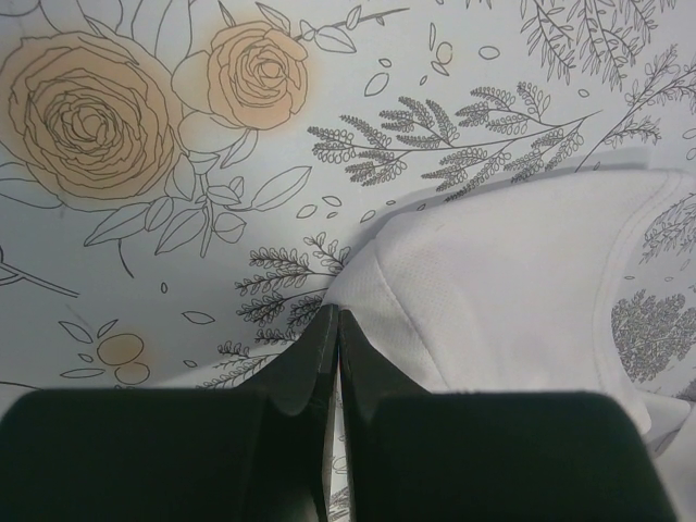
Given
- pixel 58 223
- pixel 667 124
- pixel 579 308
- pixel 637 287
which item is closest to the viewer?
pixel 58 223

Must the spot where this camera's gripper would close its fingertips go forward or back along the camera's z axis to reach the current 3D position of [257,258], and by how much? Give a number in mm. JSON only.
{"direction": "back", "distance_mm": 18}

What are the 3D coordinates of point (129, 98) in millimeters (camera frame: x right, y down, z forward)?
(-50, -39, 100)

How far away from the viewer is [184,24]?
0.098m

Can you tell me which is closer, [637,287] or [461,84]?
[461,84]

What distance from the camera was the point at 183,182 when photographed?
113 millimetres

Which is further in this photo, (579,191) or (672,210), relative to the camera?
(672,210)

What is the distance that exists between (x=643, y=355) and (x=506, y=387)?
126 mm

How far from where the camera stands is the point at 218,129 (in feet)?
0.364

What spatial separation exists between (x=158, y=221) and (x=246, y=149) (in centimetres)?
3.1

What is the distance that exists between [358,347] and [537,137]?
10.6 cm

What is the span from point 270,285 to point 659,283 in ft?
0.724

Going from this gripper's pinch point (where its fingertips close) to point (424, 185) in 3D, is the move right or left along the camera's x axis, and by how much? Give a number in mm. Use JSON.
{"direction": "right", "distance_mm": 30}

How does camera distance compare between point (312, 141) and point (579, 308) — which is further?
point (579, 308)

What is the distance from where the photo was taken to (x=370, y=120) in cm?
12.6

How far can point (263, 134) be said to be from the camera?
116mm

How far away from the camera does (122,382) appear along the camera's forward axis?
13.2 cm

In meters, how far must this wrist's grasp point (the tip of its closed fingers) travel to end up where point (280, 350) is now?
0.023

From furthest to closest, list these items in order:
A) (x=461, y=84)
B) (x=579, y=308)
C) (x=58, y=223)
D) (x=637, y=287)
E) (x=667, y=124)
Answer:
(x=637, y=287) → (x=579, y=308) → (x=667, y=124) → (x=461, y=84) → (x=58, y=223)

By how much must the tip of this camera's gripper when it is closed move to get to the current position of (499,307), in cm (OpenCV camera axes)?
(6.9, 0.0, 3.1)

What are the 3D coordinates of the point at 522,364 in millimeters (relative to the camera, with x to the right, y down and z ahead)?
(88, 48, 203)

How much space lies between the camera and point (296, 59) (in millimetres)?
111

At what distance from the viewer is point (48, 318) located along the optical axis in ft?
0.378

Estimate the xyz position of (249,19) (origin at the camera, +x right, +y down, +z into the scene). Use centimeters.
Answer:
(-2.2, -6.0, 10.3)

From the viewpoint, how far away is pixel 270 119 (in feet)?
0.377

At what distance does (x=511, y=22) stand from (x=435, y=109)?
0.035 m
